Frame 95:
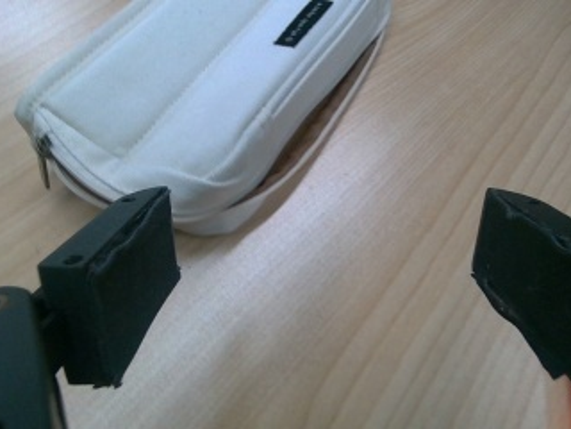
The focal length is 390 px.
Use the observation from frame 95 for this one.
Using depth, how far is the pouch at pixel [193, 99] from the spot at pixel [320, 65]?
approx. 6.8 cm

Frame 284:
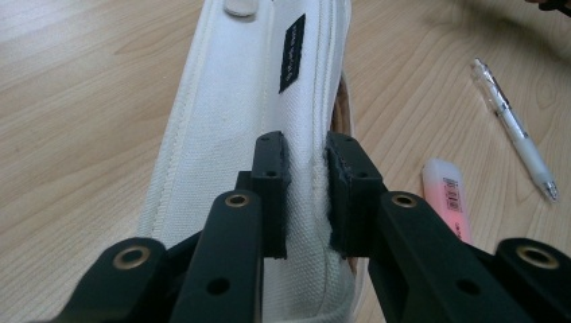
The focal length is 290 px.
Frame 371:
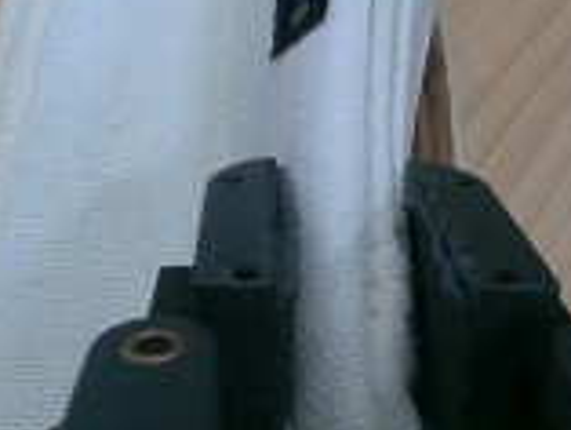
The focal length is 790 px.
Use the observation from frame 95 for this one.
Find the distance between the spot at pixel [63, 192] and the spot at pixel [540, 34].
approx. 31.7 cm

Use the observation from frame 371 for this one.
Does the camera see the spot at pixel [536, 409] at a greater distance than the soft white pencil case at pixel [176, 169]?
no

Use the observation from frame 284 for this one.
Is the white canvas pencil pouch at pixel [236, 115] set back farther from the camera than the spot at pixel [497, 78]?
no

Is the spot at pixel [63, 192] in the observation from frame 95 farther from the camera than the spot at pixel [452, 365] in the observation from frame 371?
yes

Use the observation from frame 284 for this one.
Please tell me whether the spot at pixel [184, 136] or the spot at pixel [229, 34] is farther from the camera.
the spot at pixel [229, 34]

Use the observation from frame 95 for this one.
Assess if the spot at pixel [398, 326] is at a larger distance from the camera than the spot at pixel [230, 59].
no

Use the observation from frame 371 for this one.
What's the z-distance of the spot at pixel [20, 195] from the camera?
approx. 17.2 cm

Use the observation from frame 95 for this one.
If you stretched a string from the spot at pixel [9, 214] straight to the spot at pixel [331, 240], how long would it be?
approx. 14.9 cm

